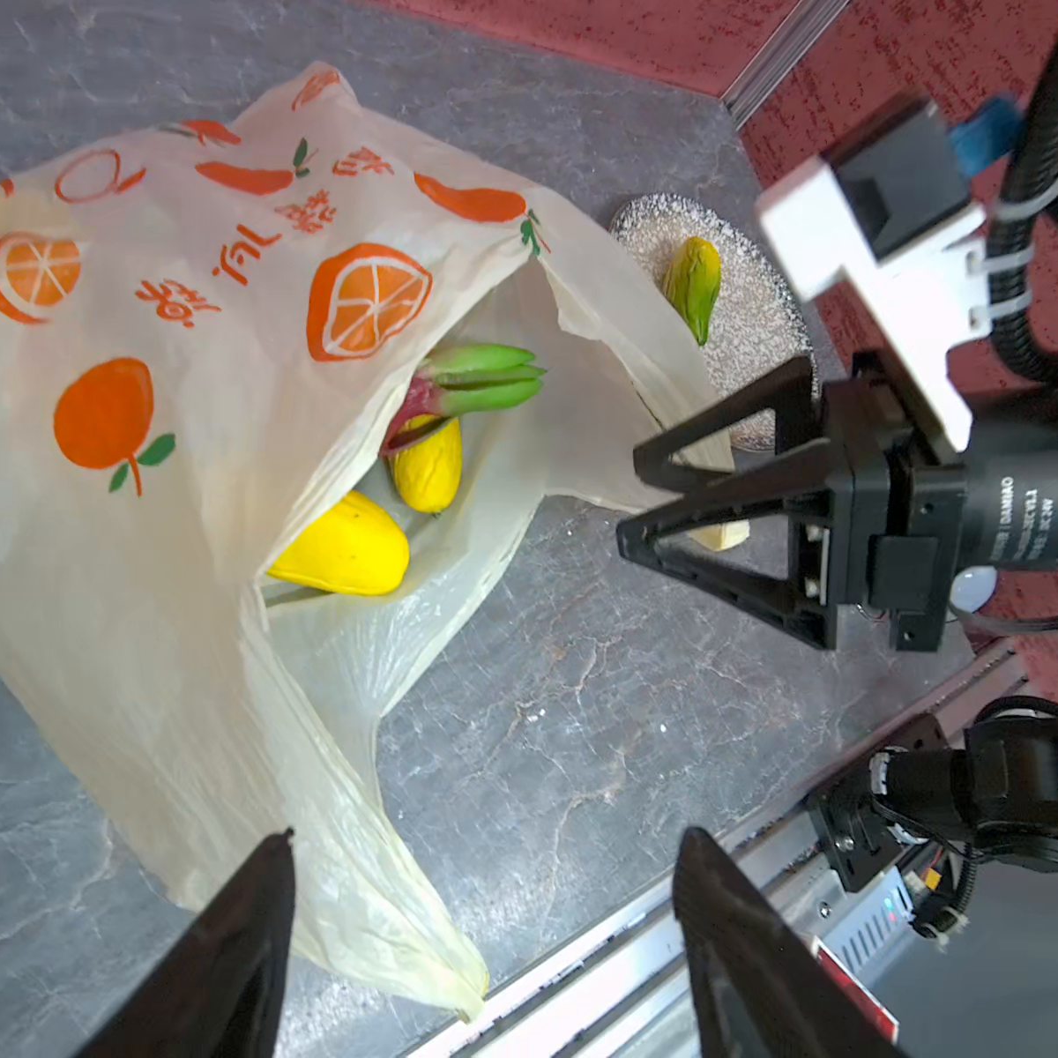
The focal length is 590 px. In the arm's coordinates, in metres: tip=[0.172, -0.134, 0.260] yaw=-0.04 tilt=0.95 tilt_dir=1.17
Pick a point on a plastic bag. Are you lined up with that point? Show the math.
Plastic bag: pixel (85, 385)
Spot straight below the gripper: (353, 831)
Gap right in the image ~ -0.096 m
Gap up in the image ~ 0.134 m
Image right, in the arm's axes = (cos(yaw), sin(yaw)) = (cos(-0.04), sin(-0.04)) = (0.999, -0.040)
Image up, in the arm's axes = (-sin(yaw), cos(yaw)) = (0.040, 0.999)
Move = gap right * image right + gap up * image up = -0.096 * (0.999, -0.040) + 0.134 * (0.040, 0.999) = (-0.091, 0.138) m
Goal = tip + move = (0.172, -0.134) + (-0.091, 0.138) = (0.081, 0.004) m
Distance to move = sqrt((-0.091)**2 + 0.138**2) = 0.165 m
Lined up (within 0.02 m)? 0.165 >= 0.02, so no
